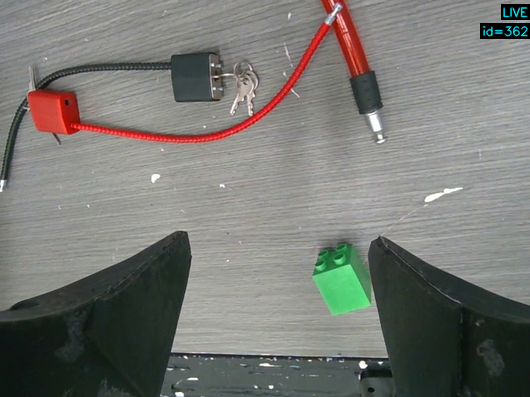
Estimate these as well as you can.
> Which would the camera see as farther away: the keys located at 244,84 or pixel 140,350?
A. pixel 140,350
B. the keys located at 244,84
B
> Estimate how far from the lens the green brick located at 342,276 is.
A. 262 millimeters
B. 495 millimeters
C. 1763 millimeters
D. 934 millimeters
A
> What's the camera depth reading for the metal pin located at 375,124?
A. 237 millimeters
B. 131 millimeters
A
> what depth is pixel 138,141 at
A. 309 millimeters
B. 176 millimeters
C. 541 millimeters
A
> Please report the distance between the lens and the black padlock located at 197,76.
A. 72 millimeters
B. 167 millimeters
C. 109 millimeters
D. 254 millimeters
D
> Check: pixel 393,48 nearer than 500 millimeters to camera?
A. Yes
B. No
A
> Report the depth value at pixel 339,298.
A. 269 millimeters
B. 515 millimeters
A
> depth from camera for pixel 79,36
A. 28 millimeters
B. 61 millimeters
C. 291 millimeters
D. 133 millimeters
C
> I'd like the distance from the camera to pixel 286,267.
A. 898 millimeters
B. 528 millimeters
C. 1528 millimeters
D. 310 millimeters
D
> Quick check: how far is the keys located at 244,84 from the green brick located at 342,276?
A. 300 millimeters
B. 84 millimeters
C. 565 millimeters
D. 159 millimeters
D
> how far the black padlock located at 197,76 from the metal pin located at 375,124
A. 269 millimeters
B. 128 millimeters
B
